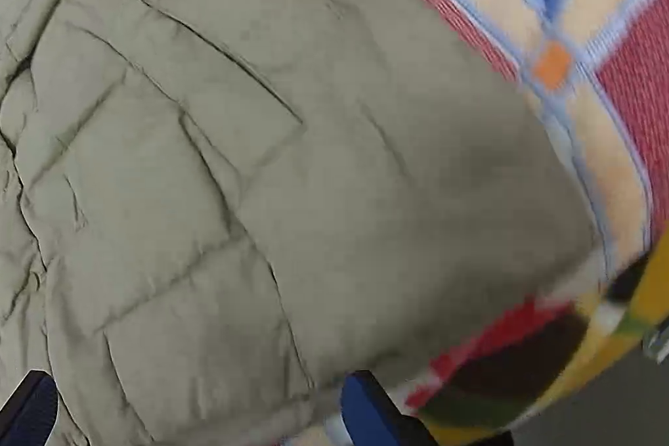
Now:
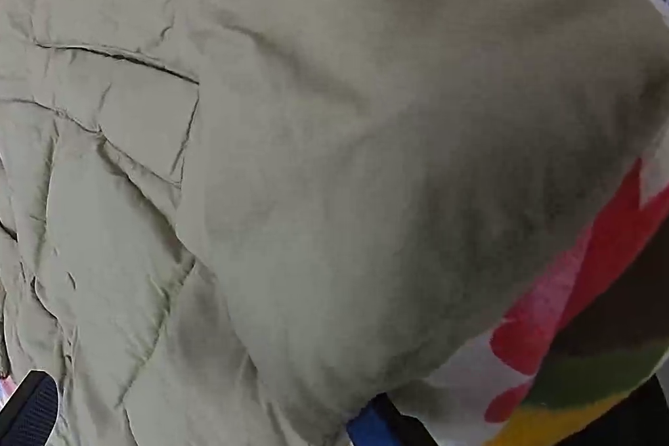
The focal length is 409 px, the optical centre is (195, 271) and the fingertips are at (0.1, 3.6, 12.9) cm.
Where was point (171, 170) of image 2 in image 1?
[247, 167]
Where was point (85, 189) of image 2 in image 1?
[145, 142]
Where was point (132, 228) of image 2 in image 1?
[190, 193]
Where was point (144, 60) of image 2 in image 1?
[254, 73]
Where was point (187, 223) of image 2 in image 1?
[249, 210]
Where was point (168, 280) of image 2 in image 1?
[211, 244]
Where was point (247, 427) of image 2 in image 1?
[261, 369]
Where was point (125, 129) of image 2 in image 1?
[214, 117]
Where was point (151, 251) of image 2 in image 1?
[204, 217]
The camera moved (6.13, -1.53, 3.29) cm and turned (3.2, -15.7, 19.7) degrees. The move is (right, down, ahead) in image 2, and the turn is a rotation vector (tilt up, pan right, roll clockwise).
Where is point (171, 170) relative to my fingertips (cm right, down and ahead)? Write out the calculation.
In image 1: (247, 167)
Lens distortion: small
With the camera's turn undone = (247, 167) rotated by (-3.2, 15.7, -19.7) degrees = (327, 153)
Parallax in x = 327 - 171 = 156 px
Pixels from centre = 327 - 195 = 132 px
Depth = (focal length * move right - pixels from centre * move ahead) / parallax = (409 * 6.13 - 132 * 3.29) / 156 = (2507.17 - 434.28) / 156 = 2072.89 / 156 = 13.3 cm
Right of the camera = (x - centre x) * depth / focal length = (171 - 195) * 13.3 / 409 = -0.8 cm
Down from the camera = (y - centre y) * depth / focal length = (170 - 271) * 13.3 / 409 = -3.3 cm
From the fingertips = (right, down, depth) - fingertips = (-0.8, -3.3, 13.3) - (0.1, 3.6, 12.9) = (-0.9, -6.9, 0.4) cm
Is that point where the fingertips would close? no
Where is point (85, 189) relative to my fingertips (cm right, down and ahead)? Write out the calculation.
In image 1: (145, 142)
Lens distortion: small
With the camera's turn undone = (145, 142) rotated by (-3.2, 15.7, -19.7) degrees = (220, 172)
Parallax in x = 220 - 85 = 135 px
Pixels from centre = 220 - 195 = 25 px
Depth = (focal length * move right - pixels from centre * move ahead) / parallax = (409 * 6.13 - 25 * 3.29) / 135 = (2507.17 - 82.25) / 135 = 2424.92 / 135 = 18.0 cm
Right of the camera: about -5.1 cm
Down from the camera: about -3.8 cm
From the fingertips = (right, down, depth) - fingertips = (-5.1, -3.8, 18.0) - (0.1, 3.6, 12.9) = (-5.2, -7.4, 5.1) cm
Is that point where the fingertips would close? no
